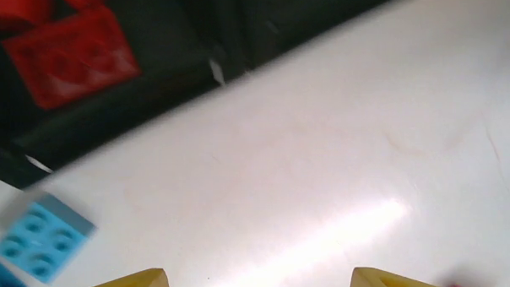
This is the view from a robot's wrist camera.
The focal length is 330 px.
(1) Would the light blue lego at (38, 235) come within reach after the fingertips travel 30 centimetres straight toward it? Format: JSON
Solution: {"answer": true}
(2) In this image, should the gripper shift left or right to narrow the gap between itself and the red lego at (68, 55)? Format: JSON
Solution: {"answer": "left"}
(3) If we drive the gripper forward 4 centimetres, do the fingertips stop short of the point where they'd be even with the red lego at (68, 55)? Format: JSON
Solution: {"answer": true}
(4) Toward the red lego at (68, 55), does the light blue lego at (38, 235) need to move up or down in the image? Format: JSON
Solution: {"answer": "up"}
